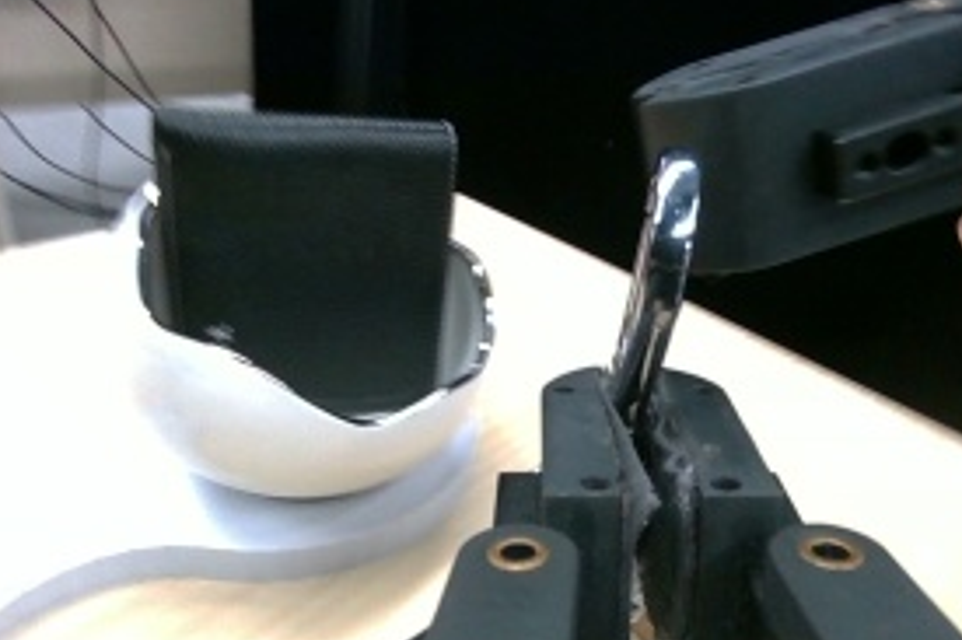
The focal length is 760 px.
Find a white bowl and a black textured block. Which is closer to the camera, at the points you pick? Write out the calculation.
White bowl: at (292, 421), depth ≈ 22.7 cm
Black textured block: at (306, 257), depth ≈ 25.6 cm
Comparison: 22.7 < 25.6
Answer: white bowl
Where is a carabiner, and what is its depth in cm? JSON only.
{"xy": [655, 302], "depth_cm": 8.6}
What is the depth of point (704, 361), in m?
0.462
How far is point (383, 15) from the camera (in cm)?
120.7
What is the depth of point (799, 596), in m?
0.065
